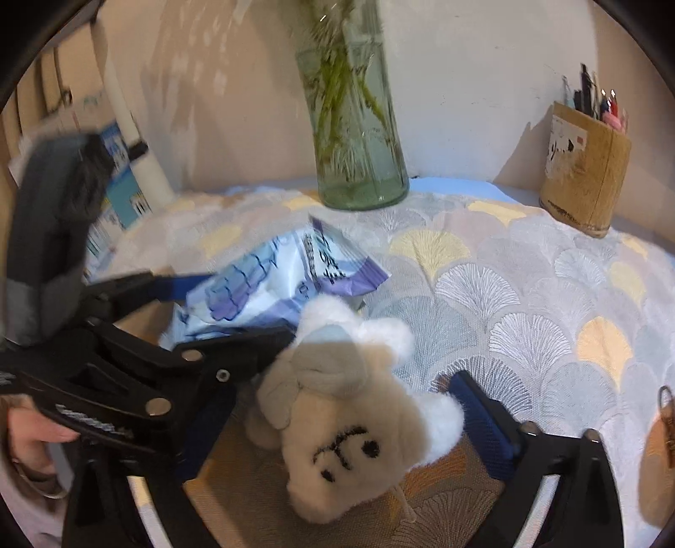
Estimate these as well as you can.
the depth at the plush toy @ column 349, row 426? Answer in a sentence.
The plush toy @ column 349, row 426 lies at roughly 7.7 cm from the camera.
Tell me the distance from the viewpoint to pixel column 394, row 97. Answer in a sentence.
The distance from the camera to pixel column 394, row 97 is 21.1 cm.
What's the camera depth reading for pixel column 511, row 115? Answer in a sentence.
Pixel column 511, row 115 lies at roughly 18.0 cm from the camera.
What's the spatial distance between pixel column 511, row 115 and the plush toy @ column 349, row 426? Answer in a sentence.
The distance from pixel column 511, row 115 to the plush toy @ column 349, row 426 is 31.6 cm.
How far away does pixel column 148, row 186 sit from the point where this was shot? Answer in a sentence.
The depth at pixel column 148, row 186 is 30.0 cm.
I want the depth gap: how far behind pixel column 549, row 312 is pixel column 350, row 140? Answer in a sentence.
Measured from the camera, pixel column 350, row 140 sits behind pixel column 549, row 312 by 8.8 cm.
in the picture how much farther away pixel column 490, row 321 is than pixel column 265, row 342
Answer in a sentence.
Compared with pixel column 265, row 342, pixel column 490, row 321 is farther from the lens by 3.1 cm.
